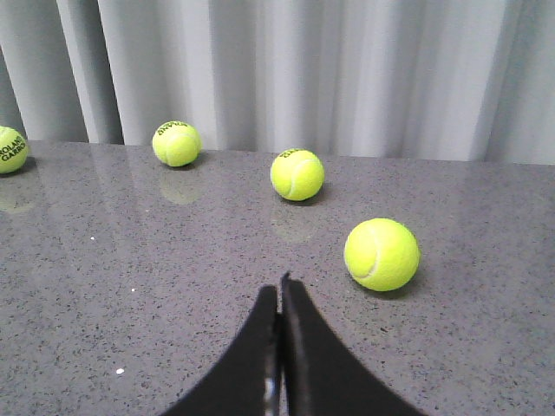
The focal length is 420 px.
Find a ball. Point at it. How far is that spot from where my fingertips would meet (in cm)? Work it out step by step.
Where the fingertips would meet: pixel (283, 314), depth ≈ 11.7 cm
Ball: pixel (382, 251), depth ≈ 36.5 cm
Forward = object depth - fingertip depth = 36.5 - 11.7 = 24.8 cm
Right of the fingertips ≈ 8.7 cm
Down from the fingertips ≈ 1.3 cm
Straight-line distance = √(forward² + right² + down²) = √(24.8² + 8.7² + 1.3²) = 26.3 cm
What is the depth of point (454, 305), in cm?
37.7
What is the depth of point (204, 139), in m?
0.704
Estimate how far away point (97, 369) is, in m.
0.321
